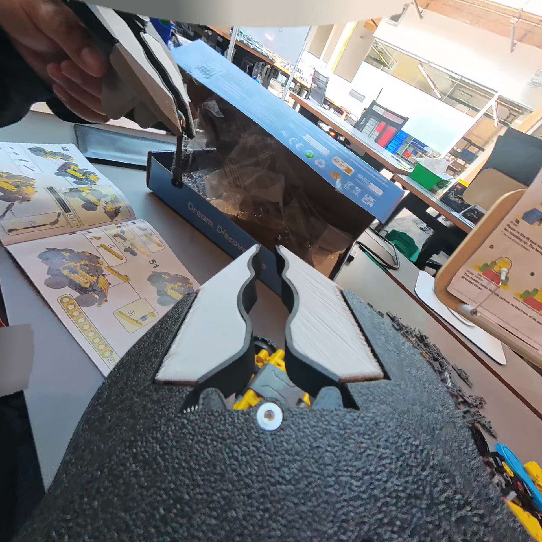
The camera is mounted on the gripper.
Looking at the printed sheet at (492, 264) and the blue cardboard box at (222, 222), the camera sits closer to the blue cardboard box.
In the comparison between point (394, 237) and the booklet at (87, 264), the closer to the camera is the booklet at (87, 264).
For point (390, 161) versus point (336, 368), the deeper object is point (390, 161).
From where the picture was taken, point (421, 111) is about 190.6 inches away.
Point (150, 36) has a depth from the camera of 8.0 inches.
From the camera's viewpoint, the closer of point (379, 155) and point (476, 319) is point (476, 319).
